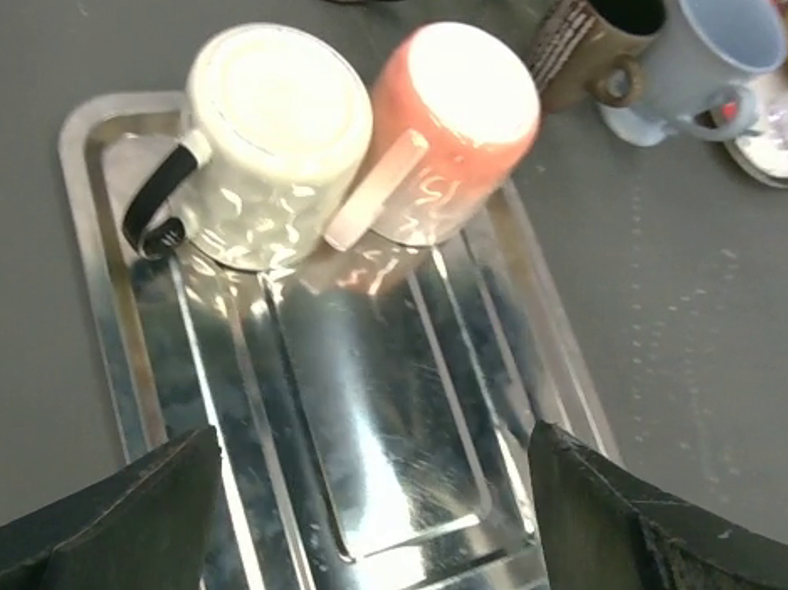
> To centre the mug at column 264, row 162 in view, should the wrist camera pan right or left?
A) right
B) left
B
> What sign is the mug at column 264, row 162's horizontal offset from centre if rightward counts as positive, positive or negative?
A) negative
B) positive
A
